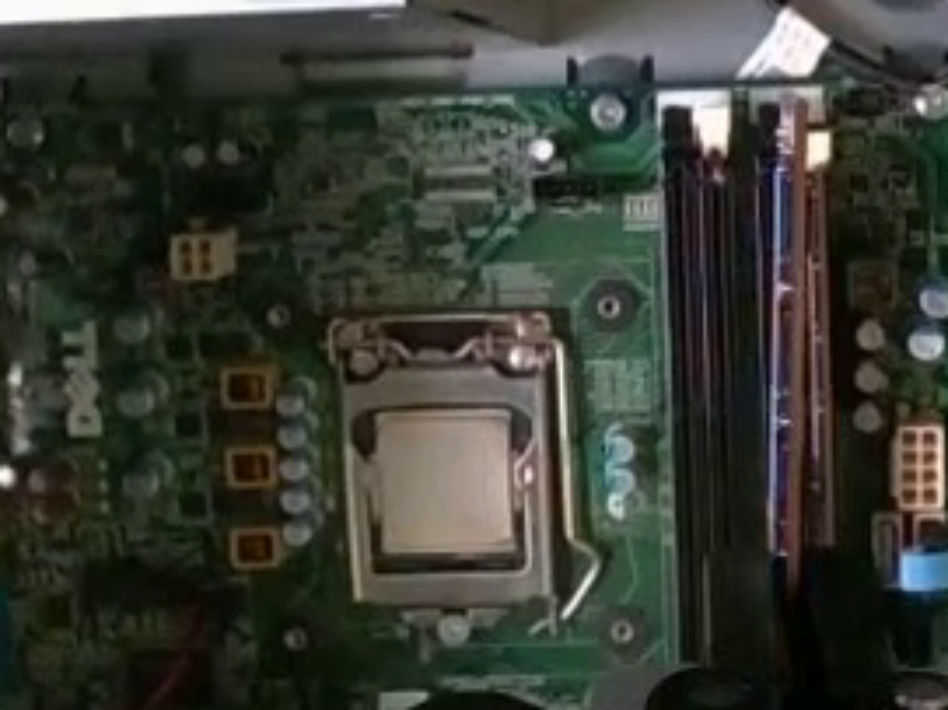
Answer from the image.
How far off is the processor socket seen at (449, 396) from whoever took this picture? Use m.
Approximately 0.309 meters.

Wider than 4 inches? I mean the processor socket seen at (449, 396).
Nope.

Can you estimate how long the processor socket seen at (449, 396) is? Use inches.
Approximately 2.6 inches.

